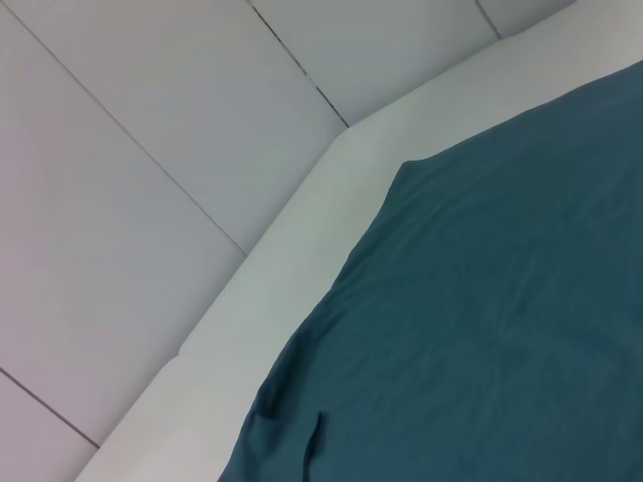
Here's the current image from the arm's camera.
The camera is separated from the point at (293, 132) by 46.4 in.
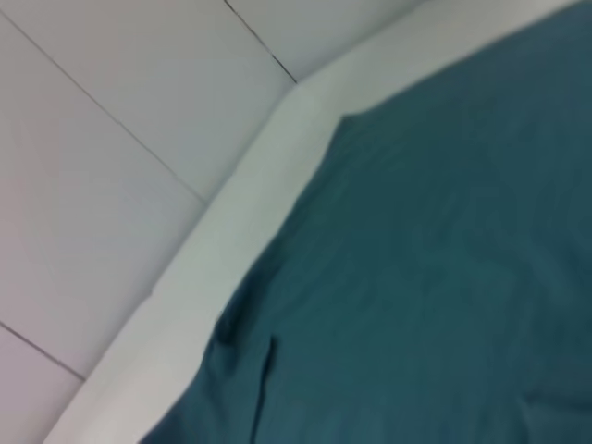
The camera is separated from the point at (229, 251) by 31.5 in.
